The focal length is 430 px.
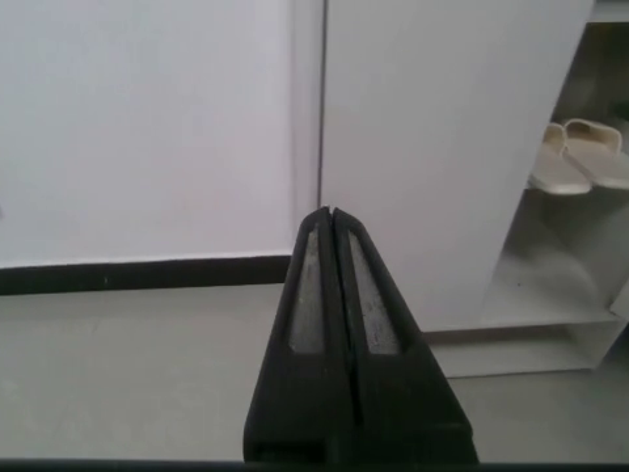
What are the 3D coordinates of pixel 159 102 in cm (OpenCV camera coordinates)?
(-23.0, -19.6, 61.6)

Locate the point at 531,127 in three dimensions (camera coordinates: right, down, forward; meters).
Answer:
(0.217, -0.109, 0.437)

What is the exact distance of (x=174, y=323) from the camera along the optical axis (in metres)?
0.746

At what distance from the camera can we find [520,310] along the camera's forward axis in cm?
65.5

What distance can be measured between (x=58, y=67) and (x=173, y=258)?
1.152ft

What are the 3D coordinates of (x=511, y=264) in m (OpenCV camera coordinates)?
(0.323, 0.046, 0.714)

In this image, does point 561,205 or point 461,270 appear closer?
point 461,270

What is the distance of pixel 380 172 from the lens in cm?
44.5

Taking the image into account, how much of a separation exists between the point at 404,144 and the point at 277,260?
42.7 centimetres

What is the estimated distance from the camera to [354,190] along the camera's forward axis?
0.453 m

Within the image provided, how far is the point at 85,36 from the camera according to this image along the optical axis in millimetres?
559

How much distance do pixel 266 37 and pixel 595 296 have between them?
62.9cm

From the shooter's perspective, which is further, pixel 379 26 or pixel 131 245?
pixel 131 245

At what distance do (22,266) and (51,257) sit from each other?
0.190ft

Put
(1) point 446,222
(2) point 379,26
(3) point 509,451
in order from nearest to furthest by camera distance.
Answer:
(2) point 379,26 < (1) point 446,222 < (3) point 509,451

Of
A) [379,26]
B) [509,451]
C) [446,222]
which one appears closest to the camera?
[379,26]

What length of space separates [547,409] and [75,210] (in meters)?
0.833

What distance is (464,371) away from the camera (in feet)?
2.349

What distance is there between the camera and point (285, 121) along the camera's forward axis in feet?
2.122

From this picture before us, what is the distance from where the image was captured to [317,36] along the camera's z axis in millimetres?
351

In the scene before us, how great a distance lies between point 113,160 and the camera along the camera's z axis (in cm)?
65.4

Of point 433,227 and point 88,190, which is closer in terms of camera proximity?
point 433,227

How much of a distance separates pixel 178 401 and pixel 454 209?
0.492 m
